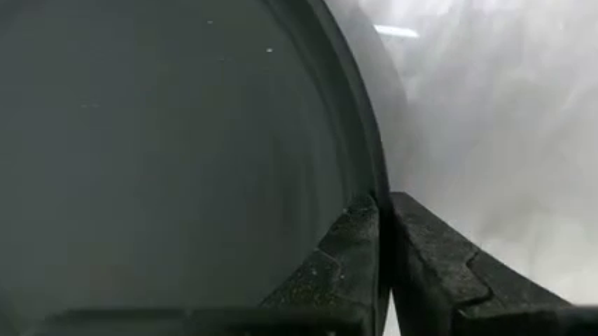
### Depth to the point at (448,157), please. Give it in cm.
roughly 13.3 cm

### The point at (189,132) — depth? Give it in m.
roughly 0.140 m

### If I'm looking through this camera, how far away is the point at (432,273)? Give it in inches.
roughly 2.7 in

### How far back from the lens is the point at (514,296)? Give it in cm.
roughly 5.9 cm

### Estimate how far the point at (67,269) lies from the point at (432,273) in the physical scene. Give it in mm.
roughly 139 mm

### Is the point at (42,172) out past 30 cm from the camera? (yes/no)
no

